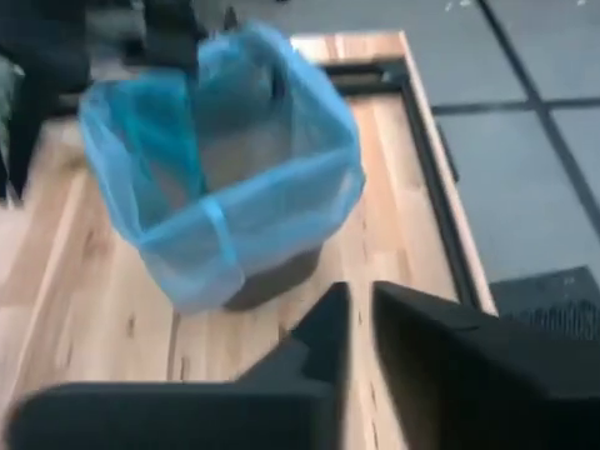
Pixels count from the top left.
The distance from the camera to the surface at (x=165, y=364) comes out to 48 centimetres.
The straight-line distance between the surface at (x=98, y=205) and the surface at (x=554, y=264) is 149 centimetres.
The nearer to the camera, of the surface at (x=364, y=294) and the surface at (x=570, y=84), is the surface at (x=364, y=294).
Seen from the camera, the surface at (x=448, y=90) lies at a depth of 197 centimetres.
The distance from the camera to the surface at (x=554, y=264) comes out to 143 centimetres.
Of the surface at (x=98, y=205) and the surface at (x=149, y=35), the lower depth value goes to the surface at (x=149, y=35).
